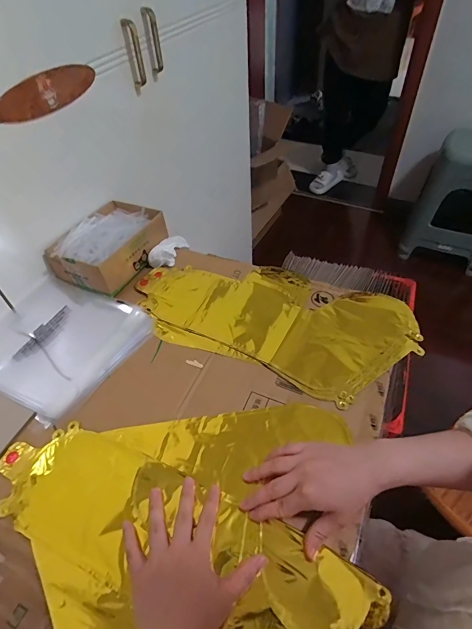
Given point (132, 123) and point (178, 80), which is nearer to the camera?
point (178, 80)

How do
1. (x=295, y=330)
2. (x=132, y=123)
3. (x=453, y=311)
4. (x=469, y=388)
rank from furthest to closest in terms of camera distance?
(x=453, y=311) > (x=469, y=388) > (x=132, y=123) > (x=295, y=330)

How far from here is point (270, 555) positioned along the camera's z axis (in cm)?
37.5

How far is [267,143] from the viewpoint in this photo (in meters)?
1.61

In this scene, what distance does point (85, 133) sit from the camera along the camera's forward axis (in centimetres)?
133.4

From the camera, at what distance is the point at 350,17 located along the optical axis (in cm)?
200.9

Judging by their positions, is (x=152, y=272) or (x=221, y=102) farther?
(x=221, y=102)

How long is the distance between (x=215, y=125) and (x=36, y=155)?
705 mm

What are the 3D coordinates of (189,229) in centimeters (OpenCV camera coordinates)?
(-21.0, -38.1, 162.6)

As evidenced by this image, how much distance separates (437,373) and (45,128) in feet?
5.90

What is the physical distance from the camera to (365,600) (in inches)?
13.41

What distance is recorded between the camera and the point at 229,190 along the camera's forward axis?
149.1 centimetres

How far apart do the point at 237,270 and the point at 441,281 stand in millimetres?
1688

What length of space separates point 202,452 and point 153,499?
0.07m

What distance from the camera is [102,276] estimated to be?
23.81 inches

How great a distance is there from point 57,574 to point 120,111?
1.35m

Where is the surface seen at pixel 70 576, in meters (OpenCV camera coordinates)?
(-0.168, 0.266, 0.368)

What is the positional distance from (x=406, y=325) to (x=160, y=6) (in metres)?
1.02

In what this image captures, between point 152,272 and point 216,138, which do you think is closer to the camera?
point 152,272

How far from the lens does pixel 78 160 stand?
4.652 ft

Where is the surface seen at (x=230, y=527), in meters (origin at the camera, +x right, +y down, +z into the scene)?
(-0.005, 0.232, 0.395)

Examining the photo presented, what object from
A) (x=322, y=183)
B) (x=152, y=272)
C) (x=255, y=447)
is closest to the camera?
(x=255, y=447)

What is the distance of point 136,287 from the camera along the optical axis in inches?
25.57
